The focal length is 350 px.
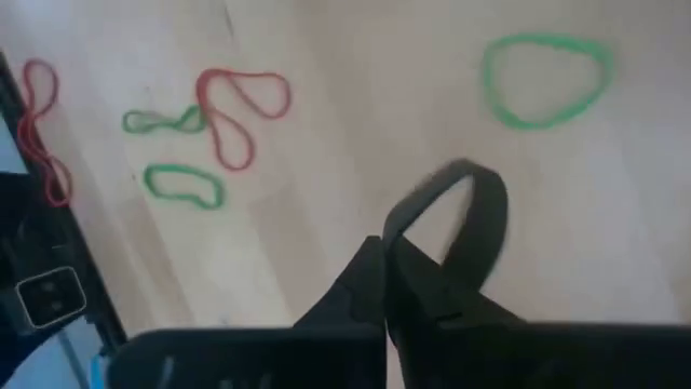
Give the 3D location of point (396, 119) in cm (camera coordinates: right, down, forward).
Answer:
(3.2, -4.4, 21.6)

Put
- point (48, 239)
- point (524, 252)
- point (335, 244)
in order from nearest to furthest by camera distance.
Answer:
point (524, 252) → point (335, 244) → point (48, 239)

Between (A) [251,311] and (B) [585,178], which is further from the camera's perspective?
(A) [251,311]

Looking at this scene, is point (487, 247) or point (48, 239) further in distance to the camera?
point (48, 239)

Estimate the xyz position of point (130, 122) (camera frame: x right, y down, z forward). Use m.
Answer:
(-0.173, -0.056, 0.282)

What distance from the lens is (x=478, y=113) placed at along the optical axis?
201 millimetres

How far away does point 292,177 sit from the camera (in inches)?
9.68

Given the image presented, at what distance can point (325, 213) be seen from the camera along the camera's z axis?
243 mm

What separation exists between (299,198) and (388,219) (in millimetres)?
64

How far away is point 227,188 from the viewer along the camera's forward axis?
26.5 cm

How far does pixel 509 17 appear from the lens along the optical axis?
0.187 m

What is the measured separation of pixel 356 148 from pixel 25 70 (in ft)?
1.019

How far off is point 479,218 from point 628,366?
185 mm

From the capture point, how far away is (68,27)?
0.930ft

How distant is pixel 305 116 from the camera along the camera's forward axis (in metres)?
0.235

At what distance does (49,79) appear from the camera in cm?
30.1

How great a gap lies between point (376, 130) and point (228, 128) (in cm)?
10.9

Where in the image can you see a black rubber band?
(459, 220)
